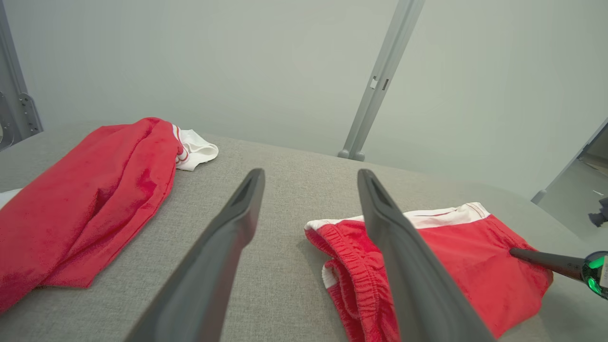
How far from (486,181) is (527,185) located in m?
0.248

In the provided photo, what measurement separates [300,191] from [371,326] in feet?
0.641

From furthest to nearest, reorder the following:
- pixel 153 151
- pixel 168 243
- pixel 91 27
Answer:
pixel 91 27 → pixel 153 151 → pixel 168 243

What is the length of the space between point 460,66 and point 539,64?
29.4 cm

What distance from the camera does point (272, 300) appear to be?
20.6 centimetres

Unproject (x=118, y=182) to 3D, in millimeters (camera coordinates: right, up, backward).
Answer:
(-185, -18, -228)

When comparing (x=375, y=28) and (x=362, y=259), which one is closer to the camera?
(x=362, y=259)

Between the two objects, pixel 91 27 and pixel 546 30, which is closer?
pixel 91 27

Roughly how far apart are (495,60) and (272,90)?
0.716m

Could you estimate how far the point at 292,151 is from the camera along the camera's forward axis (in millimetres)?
462

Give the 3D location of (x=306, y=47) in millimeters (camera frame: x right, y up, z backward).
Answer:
(8, 327, -647)

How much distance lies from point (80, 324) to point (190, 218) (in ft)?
0.390

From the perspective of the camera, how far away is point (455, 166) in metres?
0.944

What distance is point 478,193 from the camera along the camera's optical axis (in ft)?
1.688

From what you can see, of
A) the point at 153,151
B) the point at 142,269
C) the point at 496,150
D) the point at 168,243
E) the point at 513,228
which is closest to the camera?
the point at 142,269

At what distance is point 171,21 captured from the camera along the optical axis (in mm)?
581

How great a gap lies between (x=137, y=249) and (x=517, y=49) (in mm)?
1067

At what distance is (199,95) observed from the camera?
69.0 centimetres

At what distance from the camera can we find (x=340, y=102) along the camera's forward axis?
0.745 m

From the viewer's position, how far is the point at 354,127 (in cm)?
80.0

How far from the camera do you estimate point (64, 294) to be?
0.170 m

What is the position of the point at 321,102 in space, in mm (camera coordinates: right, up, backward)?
(59, 197, -739)
